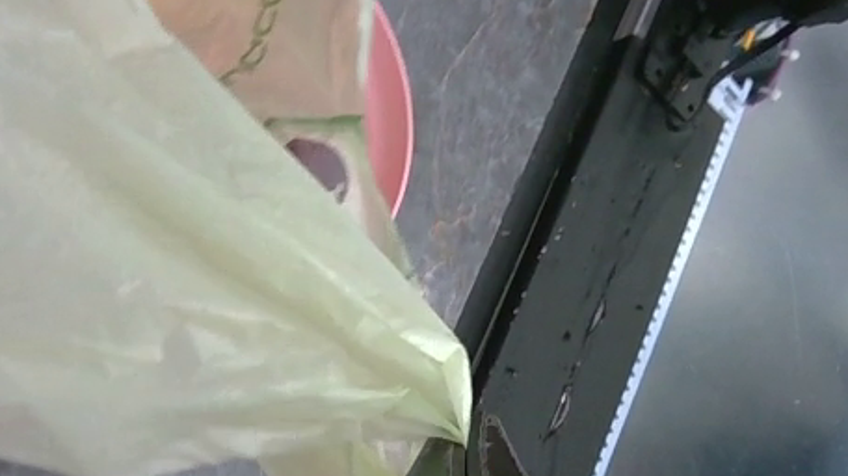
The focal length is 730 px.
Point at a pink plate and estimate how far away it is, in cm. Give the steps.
Pixel: (387, 93)
Opposite edges: (382, 9), (394, 212)
Span in the image = sqrt((394 - 382)^2 + (212 - 9)^2) = 203 px
True span: about 9.9 cm
Distance = focal length * true span / span in the image = 730 * 9.9 / 203 = 35.6 cm
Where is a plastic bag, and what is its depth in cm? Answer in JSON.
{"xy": [268, 344], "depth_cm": 14.5}
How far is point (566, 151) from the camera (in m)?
0.485
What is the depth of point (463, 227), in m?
0.432
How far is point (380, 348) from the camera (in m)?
0.139
